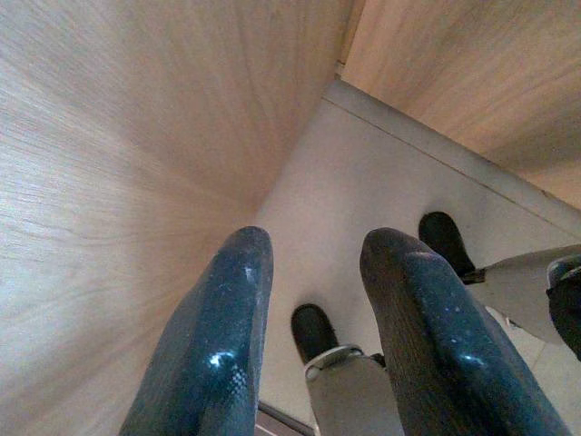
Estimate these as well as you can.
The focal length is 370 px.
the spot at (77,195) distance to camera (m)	0.16
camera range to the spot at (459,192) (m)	0.64
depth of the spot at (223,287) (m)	0.06
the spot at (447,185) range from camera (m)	0.64
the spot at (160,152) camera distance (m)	0.20
